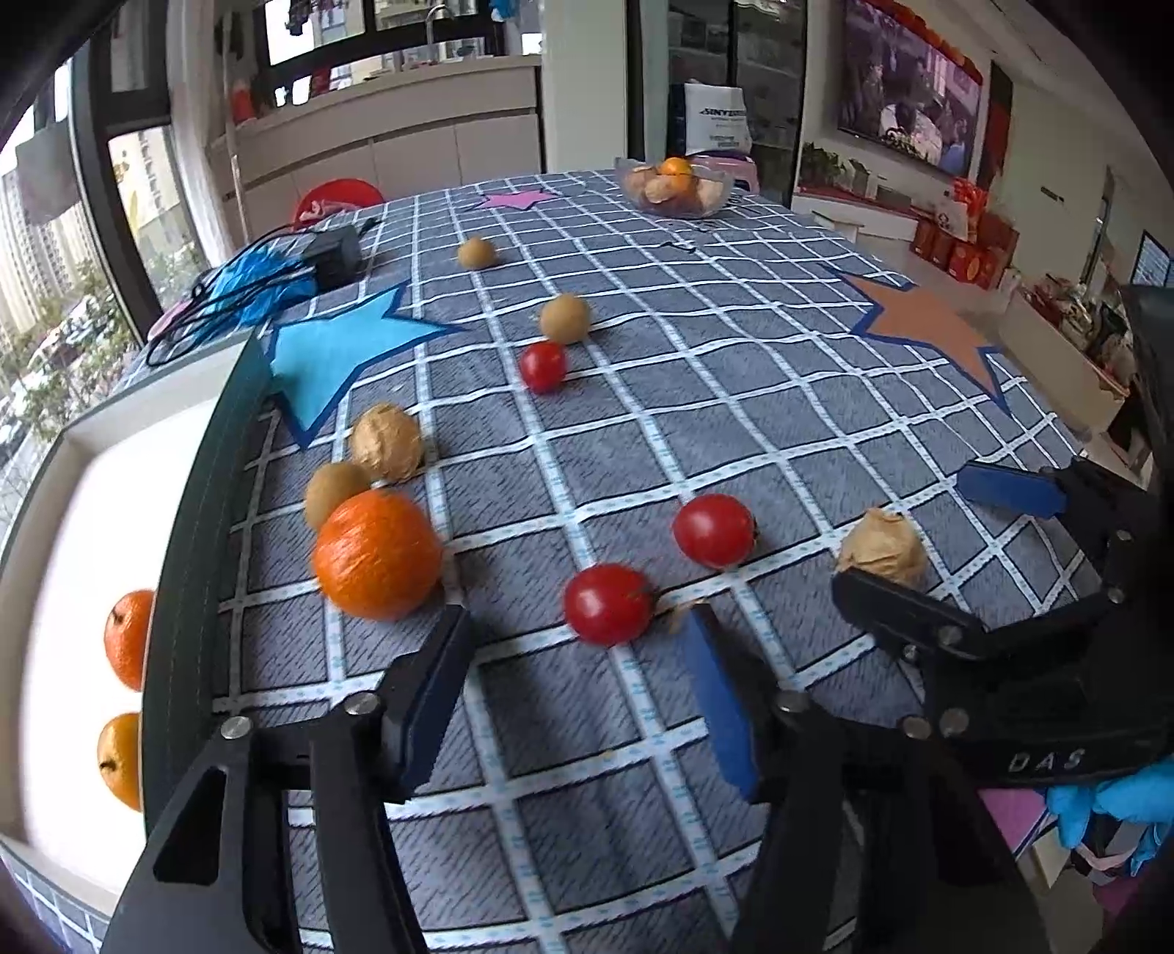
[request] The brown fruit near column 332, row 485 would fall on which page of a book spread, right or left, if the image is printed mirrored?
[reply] right
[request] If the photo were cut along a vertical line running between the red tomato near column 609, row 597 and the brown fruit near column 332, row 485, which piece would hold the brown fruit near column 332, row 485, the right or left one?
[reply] left
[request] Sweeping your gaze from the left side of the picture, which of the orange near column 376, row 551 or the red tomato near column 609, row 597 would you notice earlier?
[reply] the orange
